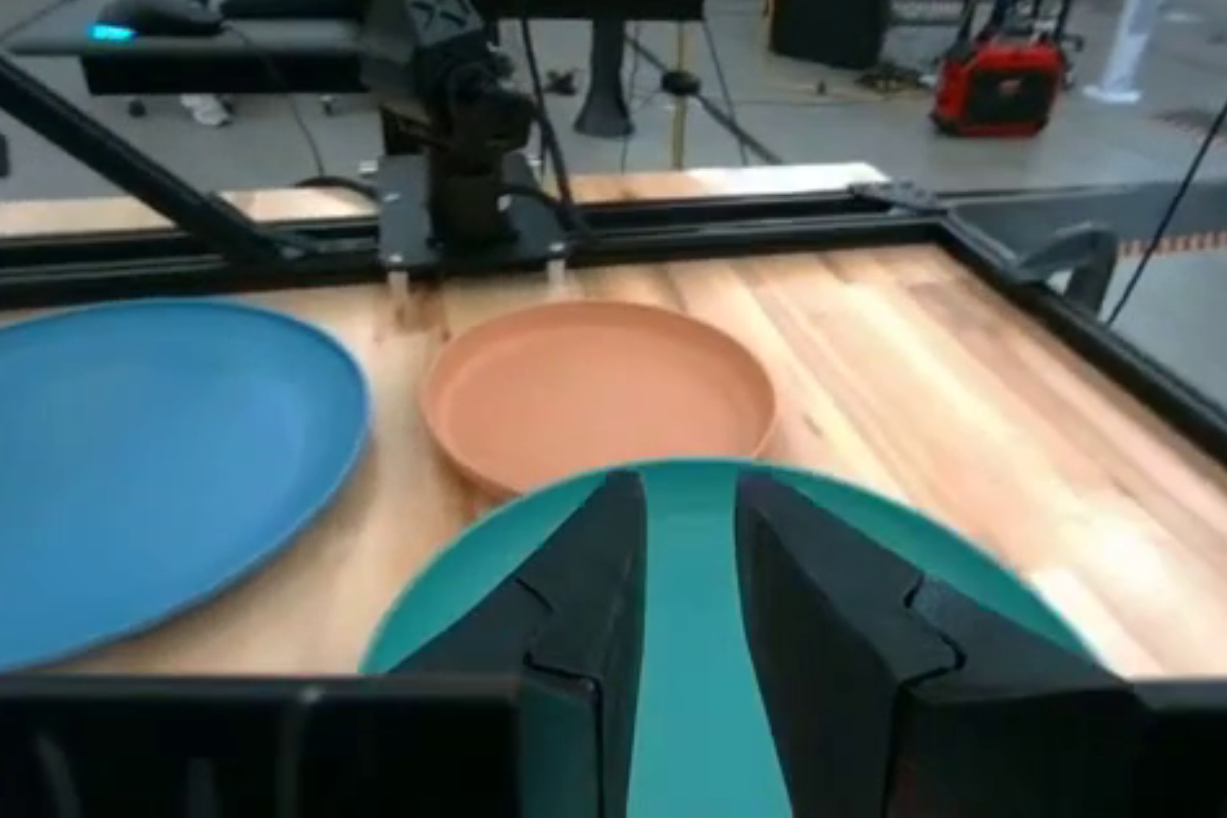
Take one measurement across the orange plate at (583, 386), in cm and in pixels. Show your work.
Physical span: about 18.8 cm
Edges: (424, 416), (759, 363)
Apparent span = sqrt((759 - 424)^2 + (416 - 363)^2) = 339 px
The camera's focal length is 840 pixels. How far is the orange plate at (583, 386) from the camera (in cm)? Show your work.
Distance = focal length * physical span / apparent span = 840 * 18.8 / 339 = 46.6 cm
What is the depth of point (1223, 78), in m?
4.55
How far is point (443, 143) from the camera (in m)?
0.54
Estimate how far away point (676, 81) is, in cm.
131.0
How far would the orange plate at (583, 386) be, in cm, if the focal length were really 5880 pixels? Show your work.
Distance = focal length * physical span / apparent span = 5880 * 18.8 / 339 = 326.1 cm
